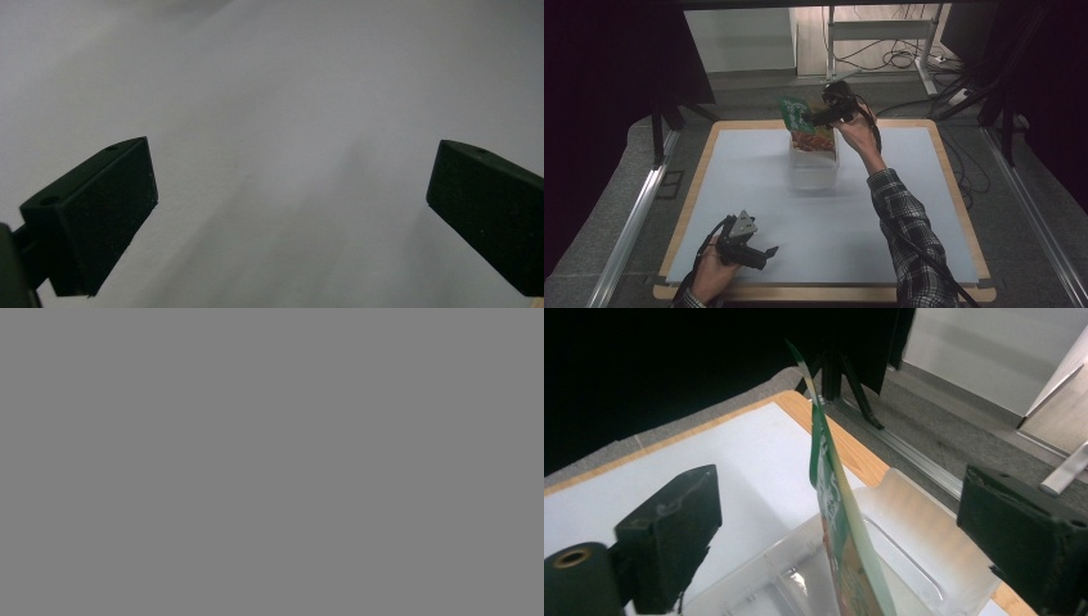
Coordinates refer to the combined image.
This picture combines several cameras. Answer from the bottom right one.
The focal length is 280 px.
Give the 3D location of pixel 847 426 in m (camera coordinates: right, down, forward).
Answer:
(0.166, -0.182, 1.460)

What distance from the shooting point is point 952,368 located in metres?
1.522

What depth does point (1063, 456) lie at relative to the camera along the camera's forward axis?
1282 mm

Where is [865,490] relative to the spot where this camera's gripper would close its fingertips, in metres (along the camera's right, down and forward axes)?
(0.046, 0.026, 0.194)

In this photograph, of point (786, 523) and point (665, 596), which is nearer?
point (665, 596)

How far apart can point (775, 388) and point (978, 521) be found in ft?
5.358

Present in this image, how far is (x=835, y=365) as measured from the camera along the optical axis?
1475 mm

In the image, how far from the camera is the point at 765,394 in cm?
159.1

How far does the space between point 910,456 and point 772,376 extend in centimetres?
84.9

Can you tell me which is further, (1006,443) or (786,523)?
(1006,443)

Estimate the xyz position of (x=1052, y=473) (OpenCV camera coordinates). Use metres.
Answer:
(1.002, 0.048, 1.169)

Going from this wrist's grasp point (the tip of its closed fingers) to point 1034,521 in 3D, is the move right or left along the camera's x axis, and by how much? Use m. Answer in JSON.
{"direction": "right", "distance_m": 0.042}

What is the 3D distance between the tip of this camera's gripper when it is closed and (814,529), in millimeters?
187

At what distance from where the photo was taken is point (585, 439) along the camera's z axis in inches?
45.60

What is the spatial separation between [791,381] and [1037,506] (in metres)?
1.686

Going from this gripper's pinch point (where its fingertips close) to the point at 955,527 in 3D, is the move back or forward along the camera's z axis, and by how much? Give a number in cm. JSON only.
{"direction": "forward", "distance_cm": 12.6}

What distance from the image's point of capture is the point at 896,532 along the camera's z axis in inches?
11.88

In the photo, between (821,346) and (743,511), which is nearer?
(743,511)

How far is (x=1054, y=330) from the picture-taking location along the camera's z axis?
1.107m

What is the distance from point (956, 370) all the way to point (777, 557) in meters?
1.591

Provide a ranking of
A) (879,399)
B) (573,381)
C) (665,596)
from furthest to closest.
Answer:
(879,399) → (573,381) → (665,596)

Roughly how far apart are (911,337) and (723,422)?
1531 mm

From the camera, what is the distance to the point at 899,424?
4.748 feet

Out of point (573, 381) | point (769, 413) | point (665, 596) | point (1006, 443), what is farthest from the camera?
point (1006, 443)

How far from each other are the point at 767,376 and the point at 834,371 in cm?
36.6

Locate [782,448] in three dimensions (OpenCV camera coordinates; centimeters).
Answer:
(-5.0, -2.0, 41.8)

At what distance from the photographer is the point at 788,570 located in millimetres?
291
